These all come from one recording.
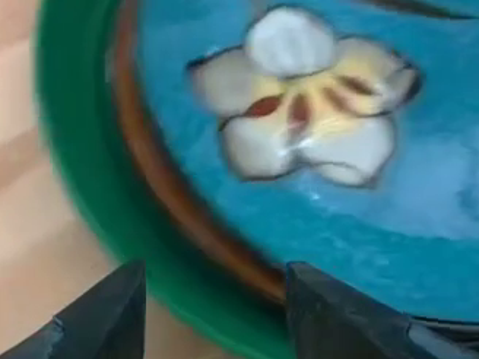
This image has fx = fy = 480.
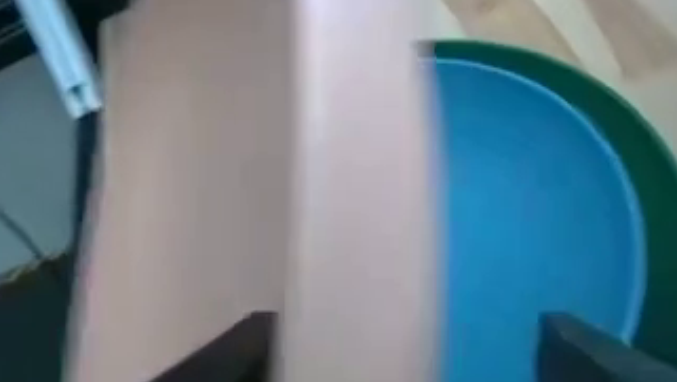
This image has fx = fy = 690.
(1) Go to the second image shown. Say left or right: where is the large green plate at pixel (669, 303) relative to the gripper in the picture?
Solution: right
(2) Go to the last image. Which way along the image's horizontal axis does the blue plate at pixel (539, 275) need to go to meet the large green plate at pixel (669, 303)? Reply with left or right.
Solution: right
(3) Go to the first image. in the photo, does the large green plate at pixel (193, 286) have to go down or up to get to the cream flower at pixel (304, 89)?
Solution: up
